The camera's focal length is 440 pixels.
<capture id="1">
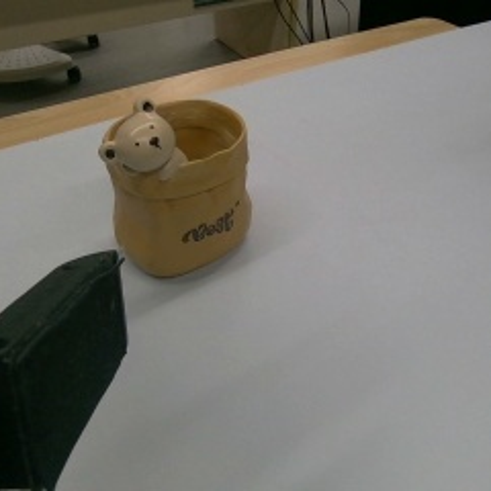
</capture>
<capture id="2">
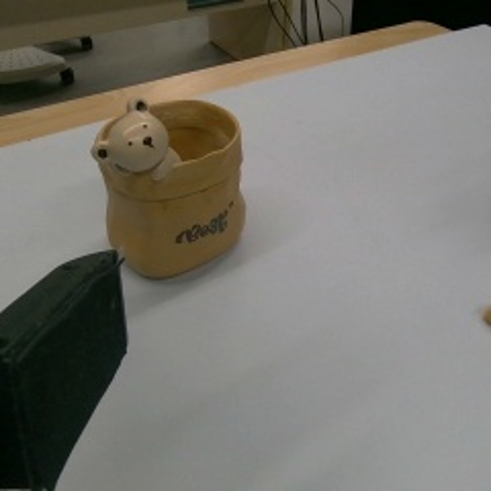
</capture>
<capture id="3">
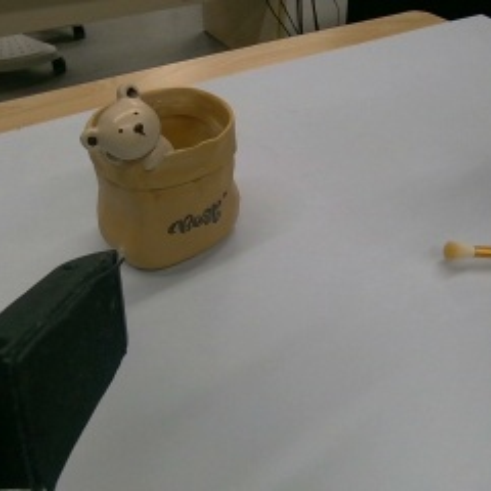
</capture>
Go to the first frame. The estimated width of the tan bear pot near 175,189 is 7.3 centimetres.
